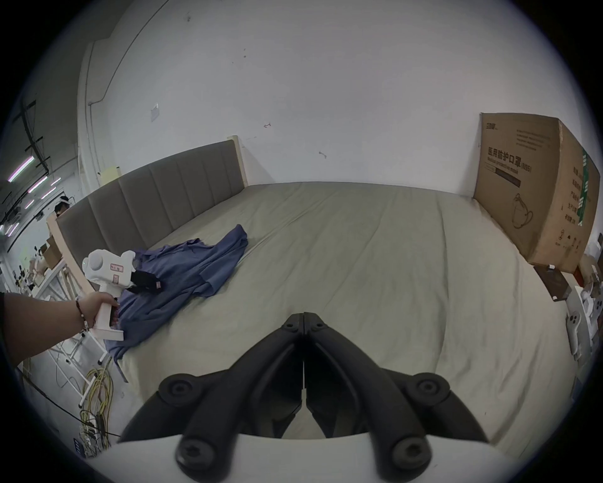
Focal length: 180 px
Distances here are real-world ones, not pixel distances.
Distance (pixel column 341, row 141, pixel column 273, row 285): 86.6 cm
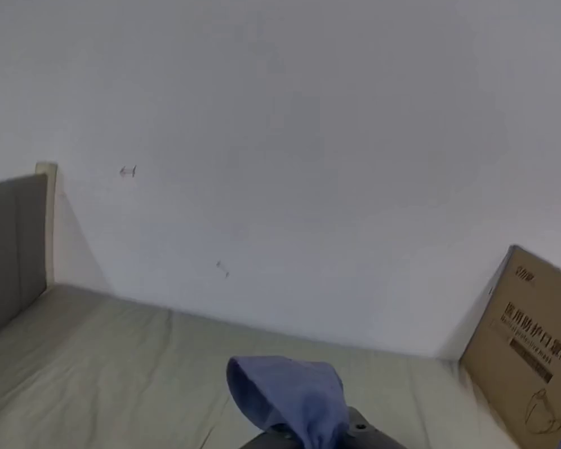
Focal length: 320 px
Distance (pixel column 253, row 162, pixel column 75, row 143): 56.0 cm
